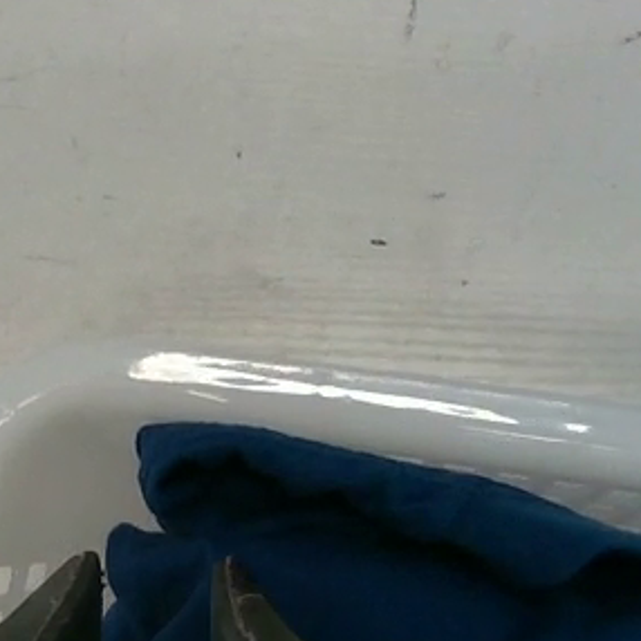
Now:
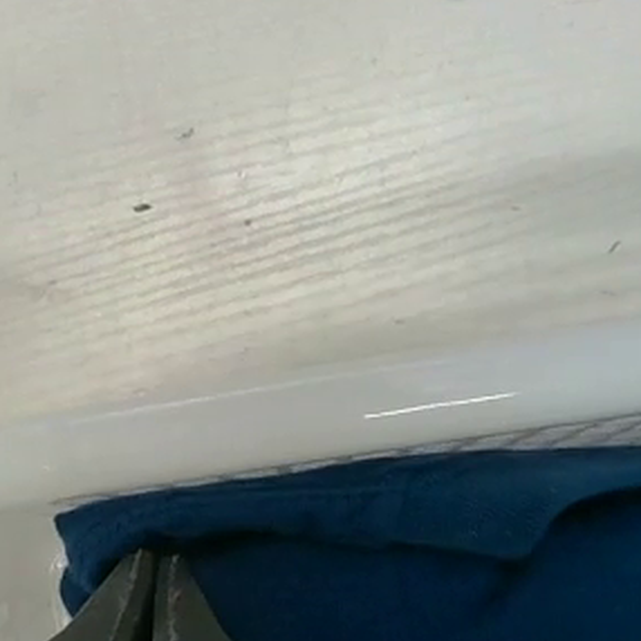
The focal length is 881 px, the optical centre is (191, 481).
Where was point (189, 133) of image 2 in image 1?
[439, 195]
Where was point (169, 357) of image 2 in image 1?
[357, 373]
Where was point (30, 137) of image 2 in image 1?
[304, 157]
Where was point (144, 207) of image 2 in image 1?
[380, 243]
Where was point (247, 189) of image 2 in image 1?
[473, 255]
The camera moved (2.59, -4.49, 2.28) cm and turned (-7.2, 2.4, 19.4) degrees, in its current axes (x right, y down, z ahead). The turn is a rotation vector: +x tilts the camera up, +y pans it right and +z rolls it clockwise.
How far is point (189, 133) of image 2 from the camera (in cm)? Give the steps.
In image 1: (439, 195)
Lens distortion: small
With the camera's turn undone = (439, 195) rotated by (7.2, -2.4, -19.4) degrees = (280, 7)
Parallax in y = 7 - 133 = -126 px
Pixels from centre = 7 - 481 = -474 px
Depth = (focal length * move down - pixels from centre * move ahead) / parallax = (881 * (-4.49) - (-474) * 2.28) / (-126) = (-3955.69 - (-1080.72)) / (-126) = -2874.97 / (-126) = 22.8 cm
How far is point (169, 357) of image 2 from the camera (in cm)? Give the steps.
In image 1: (357, 373)
Lens distortion: small
With the camera's turn undone = (357, 373) rotated by (7.2, -2.4, -19.4) degrees = (259, 217)
Parallax in y = 217 - 357 = -140 px
Pixels from centre = 217 - 481 = -264 px
Depth = (focal length * move down - pixels from centre * move ahead) / parallax = (881 * (-4.49) - (-264) * 2.28) / (-140) = (-3955.69 - (-601.92)) / (-140) = -3353.77 / (-140) = 24.0 cm
